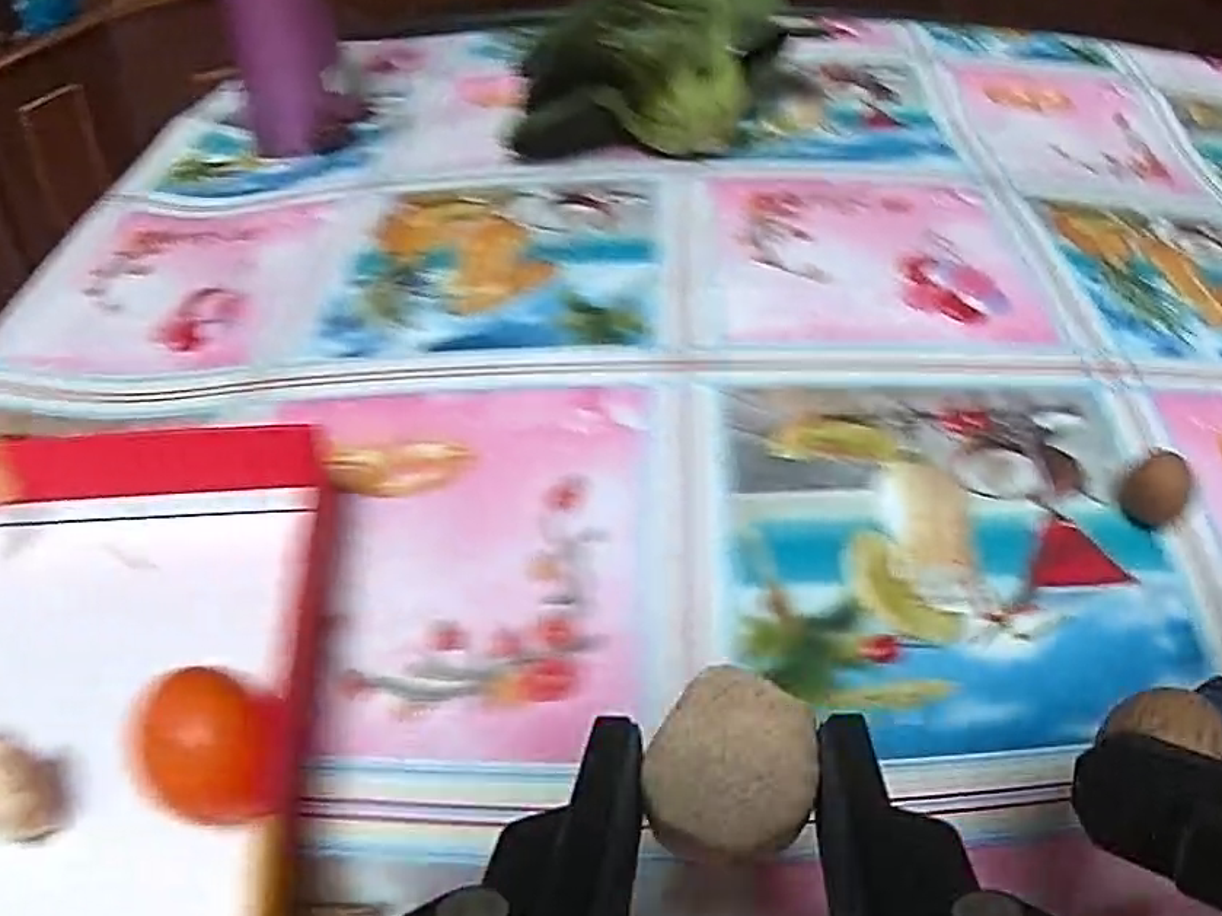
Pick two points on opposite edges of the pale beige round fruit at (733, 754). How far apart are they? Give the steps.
True size ≈ 2.5 cm
Endpoints: (714, 861), (749, 672)
Size in pixels = √((749 - 714)² + (861 - 672)²) = 192 px
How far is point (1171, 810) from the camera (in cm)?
8.5
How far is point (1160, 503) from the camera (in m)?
0.223
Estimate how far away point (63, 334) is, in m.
0.282
